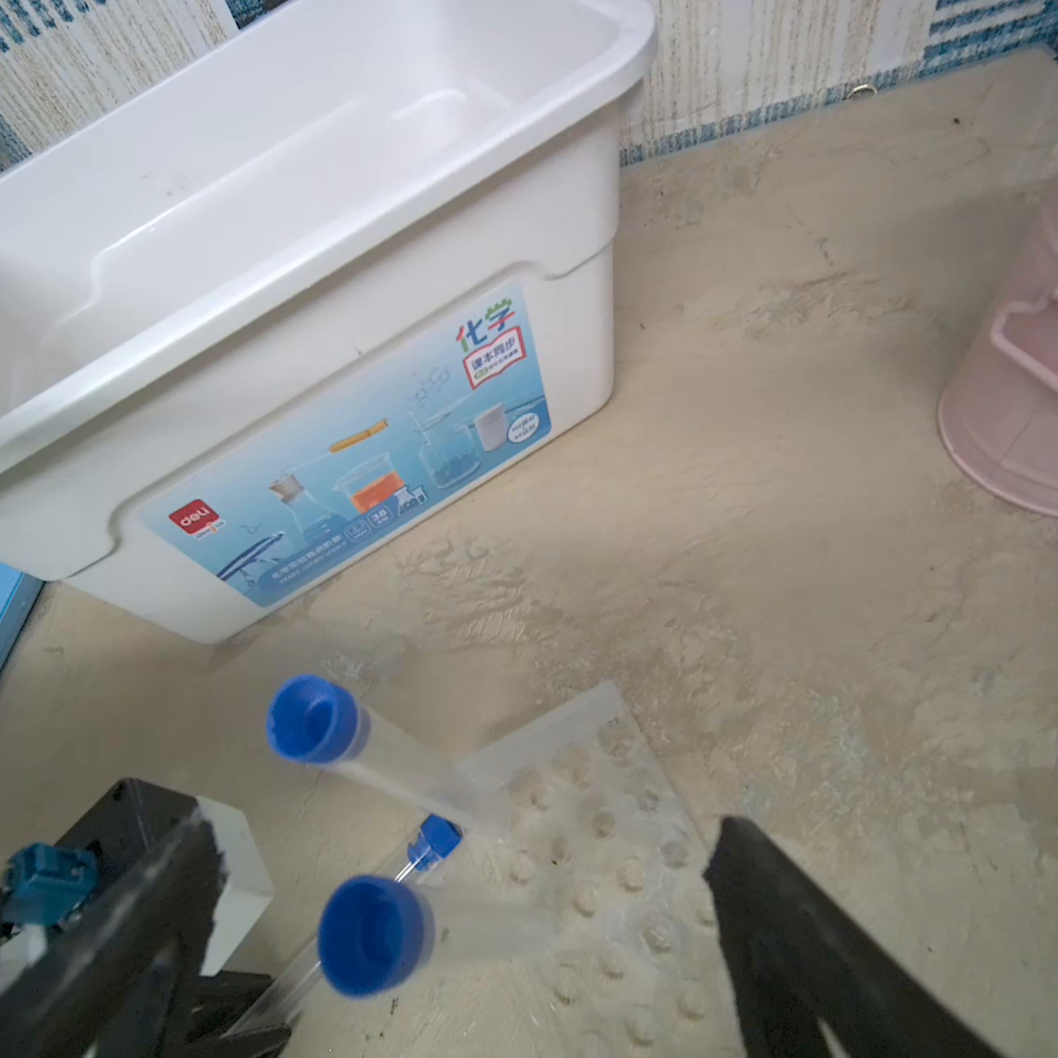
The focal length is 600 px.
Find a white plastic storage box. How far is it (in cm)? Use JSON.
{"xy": [259, 317], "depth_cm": 20.1}
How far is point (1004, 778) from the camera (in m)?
0.21
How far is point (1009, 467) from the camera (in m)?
0.24
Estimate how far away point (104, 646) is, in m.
0.37
